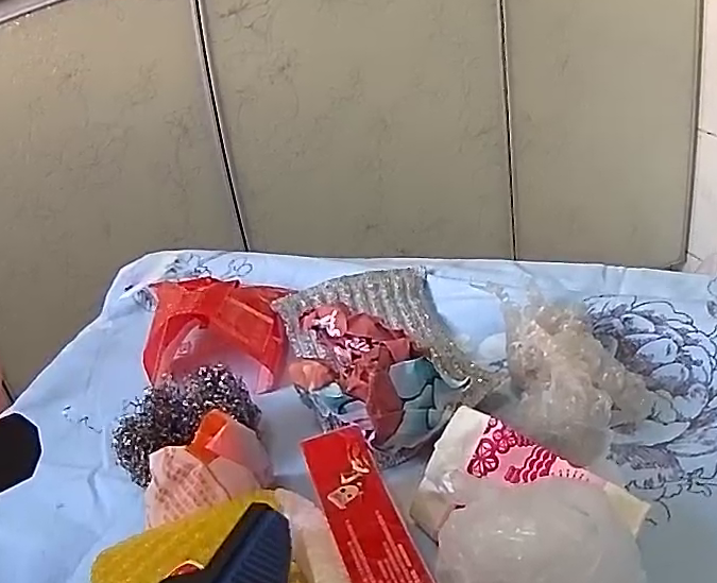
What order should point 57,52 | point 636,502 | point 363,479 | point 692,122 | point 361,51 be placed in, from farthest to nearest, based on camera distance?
1. point 692,122
2. point 361,51
3. point 57,52
4. point 363,479
5. point 636,502

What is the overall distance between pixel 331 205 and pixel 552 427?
0.663 meters

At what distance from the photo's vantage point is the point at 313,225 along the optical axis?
88.1 cm

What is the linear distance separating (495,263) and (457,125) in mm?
537

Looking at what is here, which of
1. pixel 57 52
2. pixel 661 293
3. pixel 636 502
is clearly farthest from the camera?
pixel 57 52

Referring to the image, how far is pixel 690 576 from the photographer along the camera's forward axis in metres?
0.199

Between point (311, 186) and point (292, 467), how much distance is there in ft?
1.989

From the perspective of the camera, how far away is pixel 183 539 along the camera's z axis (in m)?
0.200

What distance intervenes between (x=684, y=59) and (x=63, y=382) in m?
1.002

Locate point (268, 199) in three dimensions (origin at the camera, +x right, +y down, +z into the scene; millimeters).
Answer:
(-120, -119, 845)

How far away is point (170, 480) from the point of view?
0.733 feet

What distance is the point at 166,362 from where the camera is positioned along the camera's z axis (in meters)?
0.345

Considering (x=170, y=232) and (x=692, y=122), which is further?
(x=692, y=122)

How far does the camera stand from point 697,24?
912 mm

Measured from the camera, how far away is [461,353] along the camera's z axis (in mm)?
329

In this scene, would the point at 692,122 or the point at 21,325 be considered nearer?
the point at 21,325

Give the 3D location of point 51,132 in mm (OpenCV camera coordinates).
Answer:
(-379, -190, 715)

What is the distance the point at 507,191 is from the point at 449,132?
14.2 centimetres

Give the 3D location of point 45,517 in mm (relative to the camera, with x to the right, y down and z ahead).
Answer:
(-162, 106, 286)

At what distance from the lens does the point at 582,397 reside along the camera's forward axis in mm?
250

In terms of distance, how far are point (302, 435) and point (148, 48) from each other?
1.911 feet

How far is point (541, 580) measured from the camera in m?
0.158
